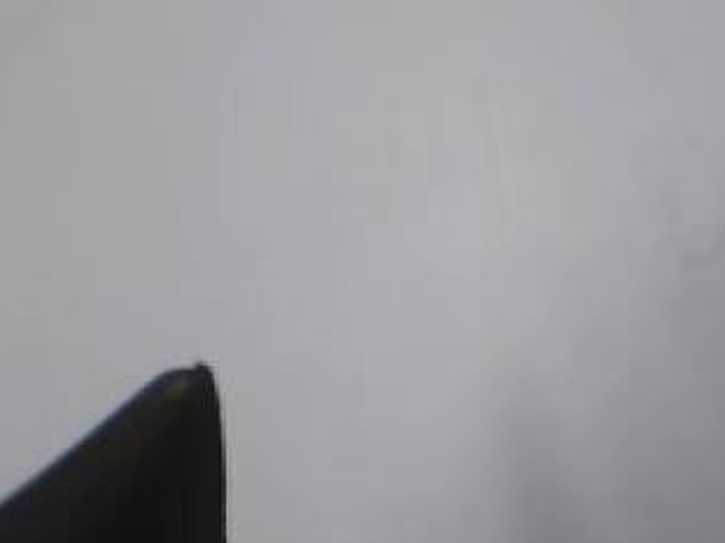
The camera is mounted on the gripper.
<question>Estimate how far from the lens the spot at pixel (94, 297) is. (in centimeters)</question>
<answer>around 32.7 cm</answer>
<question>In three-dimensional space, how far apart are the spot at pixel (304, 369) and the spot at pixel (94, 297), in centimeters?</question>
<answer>around 6.2 cm</answer>
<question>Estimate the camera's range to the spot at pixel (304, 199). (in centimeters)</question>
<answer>around 31.9 cm</answer>
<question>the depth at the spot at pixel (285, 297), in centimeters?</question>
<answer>around 31.6 cm</answer>
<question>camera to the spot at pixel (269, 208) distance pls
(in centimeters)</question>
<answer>around 32.0 cm</answer>
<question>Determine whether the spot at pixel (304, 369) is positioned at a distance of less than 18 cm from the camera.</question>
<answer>no</answer>
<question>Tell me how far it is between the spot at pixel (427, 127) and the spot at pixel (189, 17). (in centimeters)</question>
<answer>around 7.7 cm</answer>
